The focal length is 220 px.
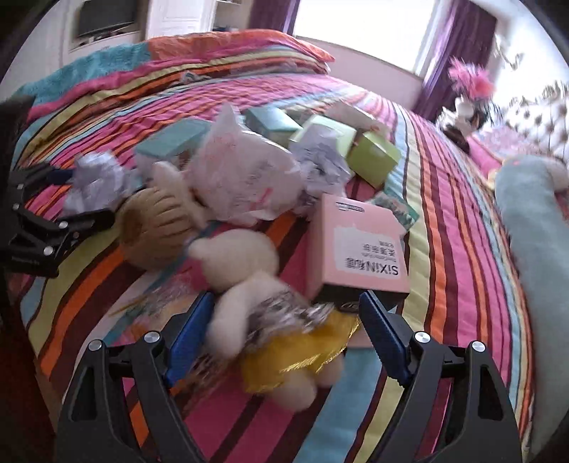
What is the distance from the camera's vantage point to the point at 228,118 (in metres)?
0.162

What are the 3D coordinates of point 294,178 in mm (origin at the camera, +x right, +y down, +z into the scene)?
(6, -43, 159)

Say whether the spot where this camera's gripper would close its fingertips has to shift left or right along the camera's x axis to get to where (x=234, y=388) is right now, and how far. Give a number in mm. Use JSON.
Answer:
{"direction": "left", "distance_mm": 32}

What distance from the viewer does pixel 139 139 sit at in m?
0.258

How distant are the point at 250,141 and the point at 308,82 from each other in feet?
2.880

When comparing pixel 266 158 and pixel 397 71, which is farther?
pixel 397 71

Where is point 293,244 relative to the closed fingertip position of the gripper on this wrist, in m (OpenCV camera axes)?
(0.004, -0.030, 0.052)

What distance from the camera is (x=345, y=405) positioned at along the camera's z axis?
10.7 centimetres

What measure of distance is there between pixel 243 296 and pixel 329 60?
5.448 ft

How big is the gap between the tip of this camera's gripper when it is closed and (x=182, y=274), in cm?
7.6

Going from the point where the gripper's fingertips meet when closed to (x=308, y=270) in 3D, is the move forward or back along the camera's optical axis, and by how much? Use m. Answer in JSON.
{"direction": "forward", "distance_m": 0.030}

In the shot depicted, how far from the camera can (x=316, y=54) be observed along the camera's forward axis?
1.014 metres

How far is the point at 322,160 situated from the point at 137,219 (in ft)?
0.470

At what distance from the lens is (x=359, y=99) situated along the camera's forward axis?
781 millimetres

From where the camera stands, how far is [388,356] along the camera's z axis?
70 mm

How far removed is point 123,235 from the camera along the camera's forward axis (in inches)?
4.58

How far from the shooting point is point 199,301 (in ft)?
0.305

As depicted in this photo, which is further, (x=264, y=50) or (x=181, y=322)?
(x=264, y=50)

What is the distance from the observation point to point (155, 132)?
0.907ft

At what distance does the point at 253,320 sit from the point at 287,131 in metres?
0.213

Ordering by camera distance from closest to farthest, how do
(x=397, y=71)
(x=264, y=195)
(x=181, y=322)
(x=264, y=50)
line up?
(x=181, y=322) → (x=264, y=195) → (x=264, y=50) → (x=397, y=71)

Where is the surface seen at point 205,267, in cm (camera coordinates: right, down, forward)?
(-4.6, 1.7, 11.5)

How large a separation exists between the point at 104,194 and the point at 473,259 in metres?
0.441

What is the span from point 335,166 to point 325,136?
0.029 meters

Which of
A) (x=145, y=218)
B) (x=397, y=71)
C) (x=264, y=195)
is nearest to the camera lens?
(x=145, y=218)

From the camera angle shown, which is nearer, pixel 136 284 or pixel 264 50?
pixel 136 284

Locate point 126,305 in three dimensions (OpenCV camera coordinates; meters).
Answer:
(-0.111, 0.047, 0.115)
